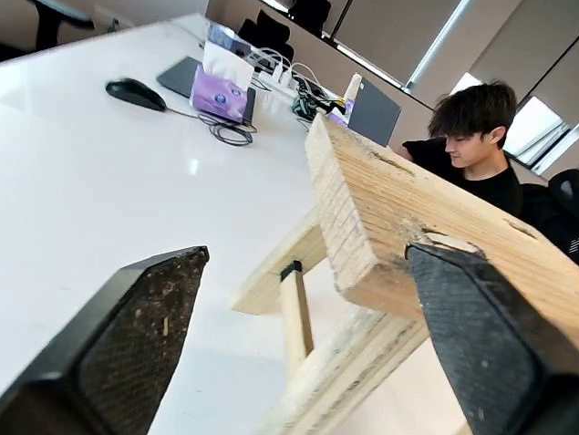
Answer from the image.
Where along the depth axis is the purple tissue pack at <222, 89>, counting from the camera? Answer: I'd say 26.1 inches.
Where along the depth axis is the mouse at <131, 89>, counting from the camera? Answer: I'd say 22.8 inches.
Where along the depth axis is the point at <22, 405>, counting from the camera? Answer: I'd say 1.6 inches.
